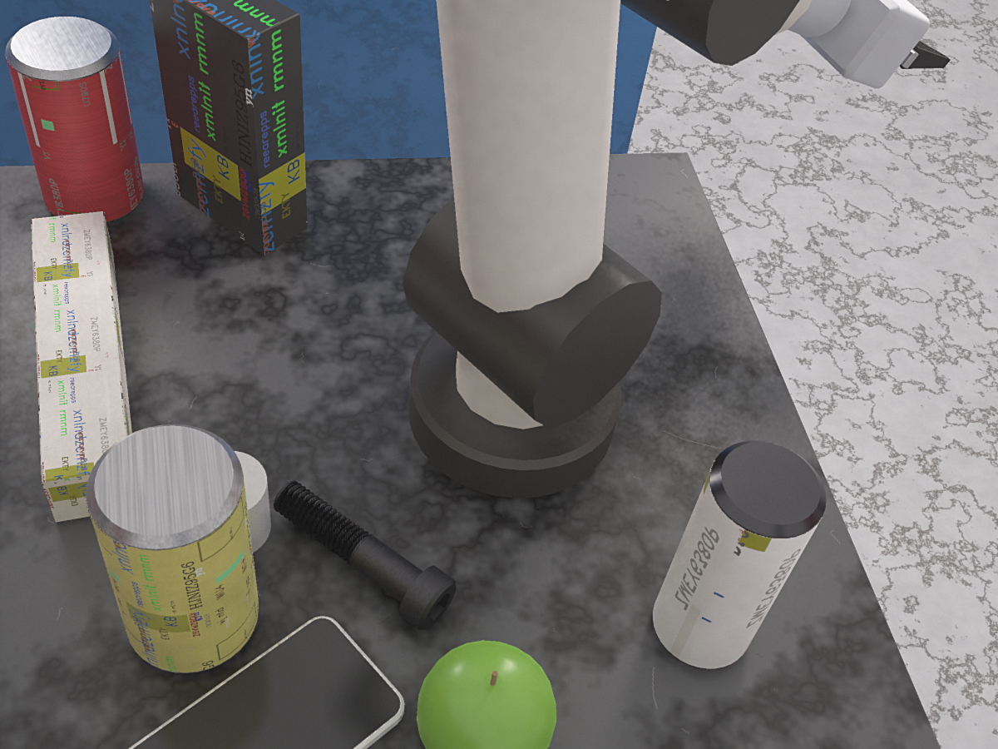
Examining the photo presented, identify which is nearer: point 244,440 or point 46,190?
point 244,440

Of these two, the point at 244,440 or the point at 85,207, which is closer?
the point at 244,440

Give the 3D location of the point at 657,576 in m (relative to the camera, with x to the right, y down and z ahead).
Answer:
(0.088, 0.112, 0.619)

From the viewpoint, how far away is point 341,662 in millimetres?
557

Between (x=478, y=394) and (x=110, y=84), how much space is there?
30.2cm

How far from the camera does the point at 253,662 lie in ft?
1.814

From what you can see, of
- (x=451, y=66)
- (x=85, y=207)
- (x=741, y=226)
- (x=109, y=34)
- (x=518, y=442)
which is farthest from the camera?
(x=741, y=226)

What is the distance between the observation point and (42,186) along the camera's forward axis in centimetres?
73.7

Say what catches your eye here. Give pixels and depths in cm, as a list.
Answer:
- can (76, 116): 68.4 cm
- bolt (369, 556): 58.0 cm

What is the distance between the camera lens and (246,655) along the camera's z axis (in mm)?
563

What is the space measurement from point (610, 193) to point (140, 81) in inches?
15.88

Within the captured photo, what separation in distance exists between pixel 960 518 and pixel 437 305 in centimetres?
145.4

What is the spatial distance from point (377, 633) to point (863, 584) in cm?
27.3

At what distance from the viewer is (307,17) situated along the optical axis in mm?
901

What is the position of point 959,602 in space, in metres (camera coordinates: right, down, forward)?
(0.695, 0.345, 1.687)

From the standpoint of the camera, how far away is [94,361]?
628 millimetres

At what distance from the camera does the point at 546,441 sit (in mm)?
628

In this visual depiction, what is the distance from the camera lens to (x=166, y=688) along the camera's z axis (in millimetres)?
548
